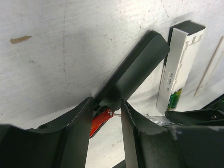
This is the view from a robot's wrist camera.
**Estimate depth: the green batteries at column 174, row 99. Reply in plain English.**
In camera coordinates, the green batteries at column 174, row 99 has a depth of 21.2 cm.

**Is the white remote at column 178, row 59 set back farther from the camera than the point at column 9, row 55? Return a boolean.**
True

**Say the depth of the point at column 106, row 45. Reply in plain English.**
In camera coordinates, the point at column 106, row 45 has a depth of 12.2 cm.

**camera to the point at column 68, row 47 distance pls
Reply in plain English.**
In camera coordinates, the point at column 68, row 47 has a depth of 10.6 cm.

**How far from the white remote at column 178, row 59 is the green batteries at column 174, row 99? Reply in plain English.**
Measured in 3D, the distance from the green batteries at column 174, row 99 to the white remote at column 178, row 59 is 8.0 cm.

